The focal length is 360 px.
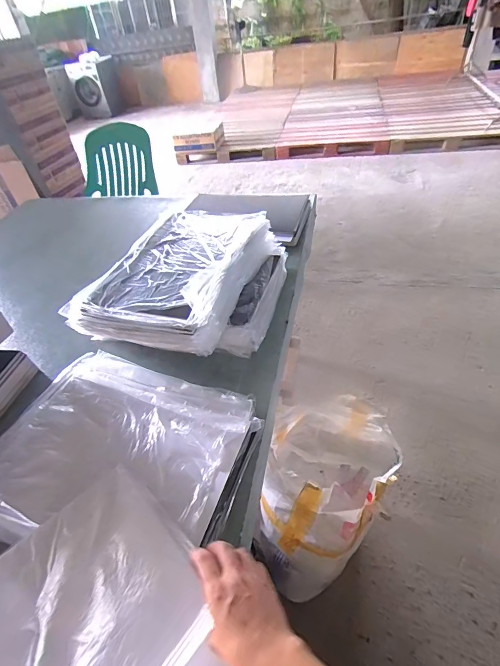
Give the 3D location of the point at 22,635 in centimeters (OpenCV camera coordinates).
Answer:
(-26.2, 34.9, 41.6)

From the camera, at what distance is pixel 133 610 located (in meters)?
0.39

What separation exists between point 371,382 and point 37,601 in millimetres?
1545

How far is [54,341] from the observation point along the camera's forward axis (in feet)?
2.93

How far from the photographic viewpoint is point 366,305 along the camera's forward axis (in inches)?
85.15

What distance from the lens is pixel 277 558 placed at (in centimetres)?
106.8

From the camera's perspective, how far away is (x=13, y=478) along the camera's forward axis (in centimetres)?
59.8

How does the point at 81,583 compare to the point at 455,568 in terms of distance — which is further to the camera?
the point at 455,568

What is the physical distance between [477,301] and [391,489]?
1341mm

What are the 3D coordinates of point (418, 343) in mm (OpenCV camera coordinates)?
(891, 57, 1905)

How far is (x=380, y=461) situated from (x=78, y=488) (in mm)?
726

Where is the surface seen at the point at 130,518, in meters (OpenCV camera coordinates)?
(-0.166, 0.259, 0.503)

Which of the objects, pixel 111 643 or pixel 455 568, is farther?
pixel 455 568

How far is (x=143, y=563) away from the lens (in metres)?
0.43

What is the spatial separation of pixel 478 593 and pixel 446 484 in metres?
0.32

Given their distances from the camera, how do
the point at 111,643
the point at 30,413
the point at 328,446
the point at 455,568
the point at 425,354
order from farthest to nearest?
the point at 425,354
the point at 455,568
the point at 328,446
the point at 30,413
the point at 111,643

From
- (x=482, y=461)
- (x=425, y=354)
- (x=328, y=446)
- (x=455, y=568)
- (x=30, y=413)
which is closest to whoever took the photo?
(x=30, y=413)

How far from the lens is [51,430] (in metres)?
0.66

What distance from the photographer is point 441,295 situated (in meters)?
2.16

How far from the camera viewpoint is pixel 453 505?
1.27 meters

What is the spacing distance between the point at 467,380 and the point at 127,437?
5.435 feet

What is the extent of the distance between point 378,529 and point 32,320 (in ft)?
4.22

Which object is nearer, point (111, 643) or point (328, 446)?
point (111, 643)
